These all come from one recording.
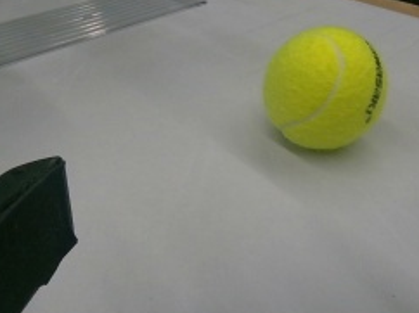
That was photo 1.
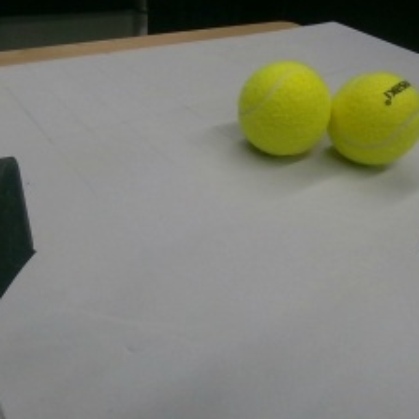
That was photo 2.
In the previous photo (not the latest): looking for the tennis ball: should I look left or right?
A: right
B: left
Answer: A: right
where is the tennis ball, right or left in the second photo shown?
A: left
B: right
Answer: B: right
